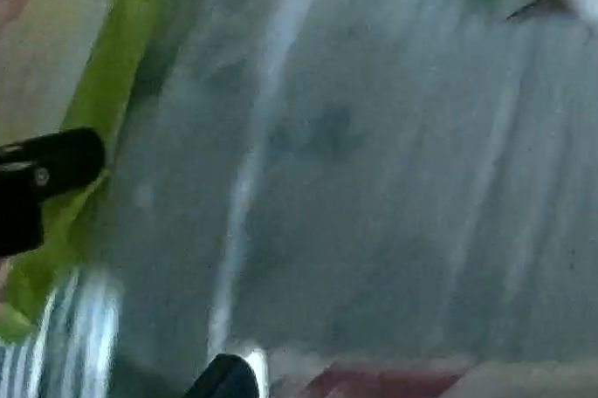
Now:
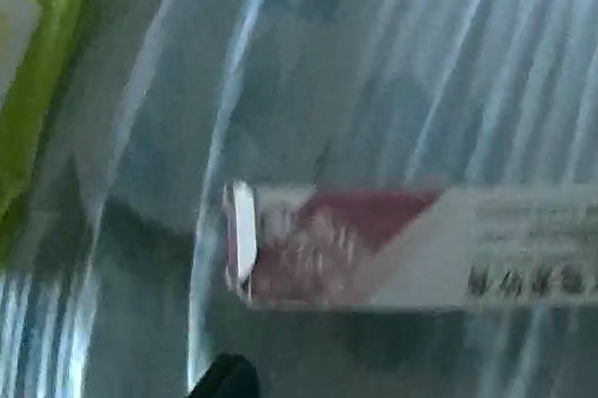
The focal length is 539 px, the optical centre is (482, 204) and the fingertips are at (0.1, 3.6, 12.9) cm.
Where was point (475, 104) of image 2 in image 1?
[493, 268]
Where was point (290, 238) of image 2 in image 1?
out of view
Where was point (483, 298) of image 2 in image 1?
out of view
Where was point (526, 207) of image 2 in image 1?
[541, 392]
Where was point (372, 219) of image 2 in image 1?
out of view
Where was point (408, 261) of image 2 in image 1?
out of view
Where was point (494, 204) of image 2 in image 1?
[509, 390]
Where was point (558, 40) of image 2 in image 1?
[578, 196]
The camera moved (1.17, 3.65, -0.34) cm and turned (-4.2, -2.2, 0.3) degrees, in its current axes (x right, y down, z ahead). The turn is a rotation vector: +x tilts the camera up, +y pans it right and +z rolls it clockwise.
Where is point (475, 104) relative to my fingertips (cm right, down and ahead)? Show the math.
Match in image 1: (493, 268)
Lens distortion: small
Without the rotation = (493, 268) rotated by (4.2, 2.2, -0.3) degrees = (514, 228)
Disparity in y = 228 - 104 = 124 px
Pixels from centre = 228 - 204 = 24 px
Depth = (focal length * move down - pixels from centre * move ahead) / disparity = (539 * 3.65 - 24 * (-0.34)) / 124 = (1967.35 - (-8.16)) / 124 = 1975.51 / 124 = 15.9 cm
Right of the camera = (x - centre x) * depth / focal length = (475 - 482) * 15.9 / 539 = -0.2 cm
Down from the camera = (y - centre y) * depth / focal length = (104 - 204) * 15.9 / 539 = -2.9 cm
From the fingertips = (right, down, depth) - fingertips = (-0.2, -2.9, 15.9) - (0.1, 3.6, 12.9) = (-0.3, -6.5, 3.0) cm
Between the fingers? no
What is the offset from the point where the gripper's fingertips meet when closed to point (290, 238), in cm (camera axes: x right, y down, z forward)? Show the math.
Match in image 1: out of view, so can't triangulate
Estimated depth: about 12.4 cm
Right of the camera: about -4.6 cm
Down from the camera: about 0.8 cm
From the fingertips = (right, down, depth) - fingertips = (-4.6, 0.8, 12.4) - (0.1, 3.6, 12.9) = (-4.7, -2.8, -0.5) cm
Between the fingers? no
